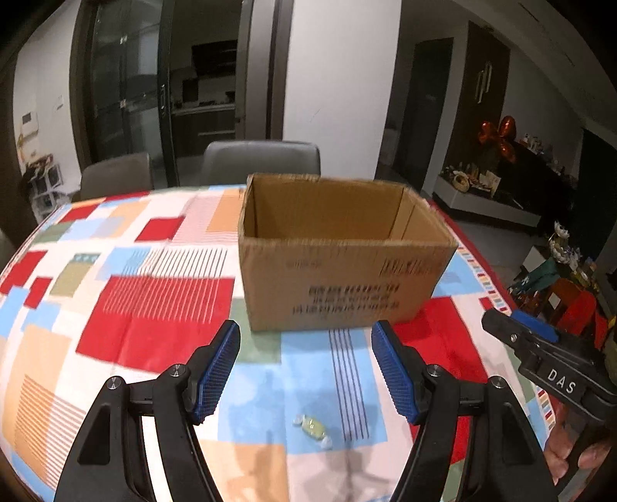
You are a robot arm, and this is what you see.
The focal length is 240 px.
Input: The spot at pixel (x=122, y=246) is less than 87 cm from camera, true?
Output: yes
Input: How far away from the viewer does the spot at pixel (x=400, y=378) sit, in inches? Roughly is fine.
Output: It's roughly 3 in from the lens.
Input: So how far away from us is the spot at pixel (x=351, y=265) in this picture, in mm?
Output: Roughly 221 mm from the viewpoint.
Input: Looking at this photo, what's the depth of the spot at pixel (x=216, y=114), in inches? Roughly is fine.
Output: Approximately 103 in.
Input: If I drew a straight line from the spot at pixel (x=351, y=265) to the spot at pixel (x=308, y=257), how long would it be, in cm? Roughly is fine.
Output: I'd say 4 cm.
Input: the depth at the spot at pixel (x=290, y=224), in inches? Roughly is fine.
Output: 14 in, roughly.
